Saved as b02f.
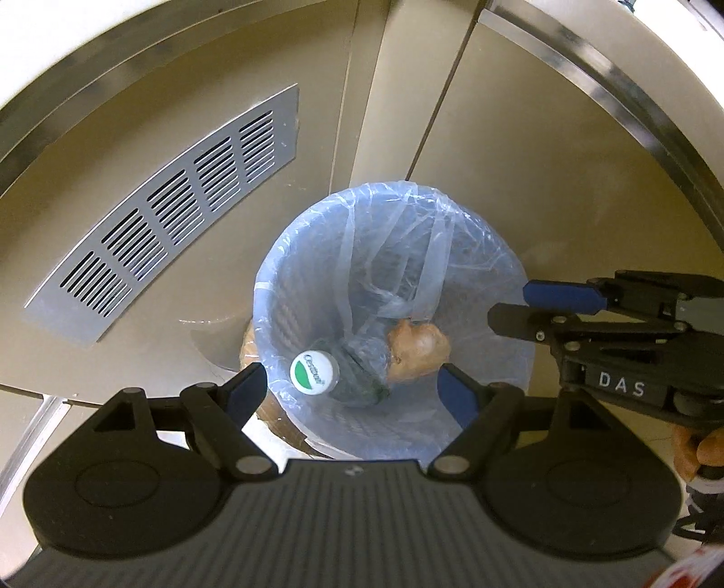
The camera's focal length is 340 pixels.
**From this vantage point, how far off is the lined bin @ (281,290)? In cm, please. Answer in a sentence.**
That's 27.2 cm.

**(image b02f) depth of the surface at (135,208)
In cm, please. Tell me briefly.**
16.5 cm or so.

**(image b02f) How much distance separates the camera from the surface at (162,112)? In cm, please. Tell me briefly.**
About 13.6 cm from the camera.

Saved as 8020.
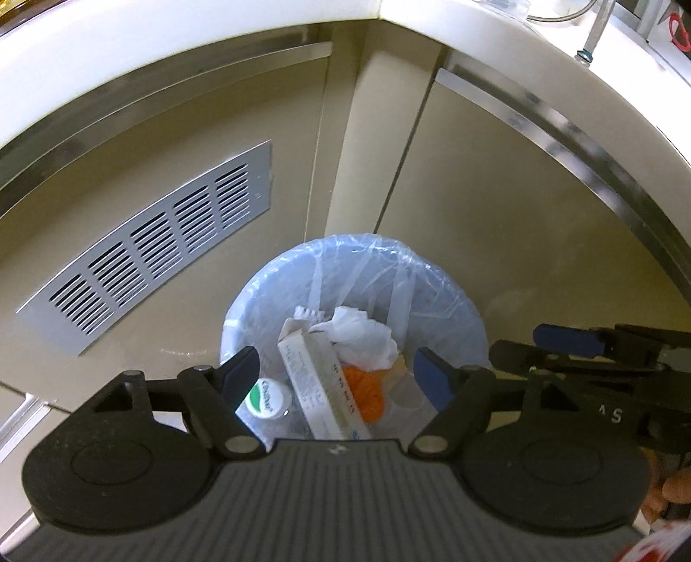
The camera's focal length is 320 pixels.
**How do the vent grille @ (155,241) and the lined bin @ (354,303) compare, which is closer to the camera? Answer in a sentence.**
The vent grille is closer to the camera.

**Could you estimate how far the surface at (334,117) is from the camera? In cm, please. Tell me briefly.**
Maybe 28.3 cm.

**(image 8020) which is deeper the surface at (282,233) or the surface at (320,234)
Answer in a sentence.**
I think the surface at (320,234).

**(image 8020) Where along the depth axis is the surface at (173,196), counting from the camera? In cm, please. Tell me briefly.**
19.7 cm from the camera.

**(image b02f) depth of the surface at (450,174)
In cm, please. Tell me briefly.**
Depth: 31.6 cm.

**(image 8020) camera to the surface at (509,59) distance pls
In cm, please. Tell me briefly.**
About 15.0 cm from the camera.

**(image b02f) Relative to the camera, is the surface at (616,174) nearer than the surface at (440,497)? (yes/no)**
no

